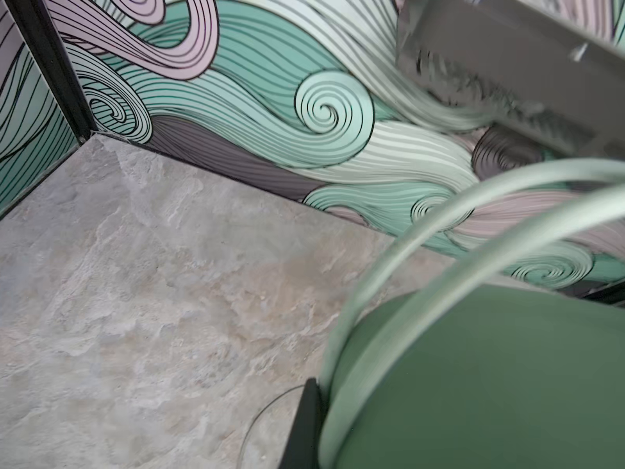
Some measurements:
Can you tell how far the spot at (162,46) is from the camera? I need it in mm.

420 millimetres

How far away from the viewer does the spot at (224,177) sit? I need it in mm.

551 millimetres

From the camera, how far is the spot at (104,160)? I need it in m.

0.501 metres

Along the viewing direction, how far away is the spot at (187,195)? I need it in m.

0.508 metres

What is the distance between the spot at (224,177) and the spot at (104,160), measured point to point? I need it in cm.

20.6 centimetres

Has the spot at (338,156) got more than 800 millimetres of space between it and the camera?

No

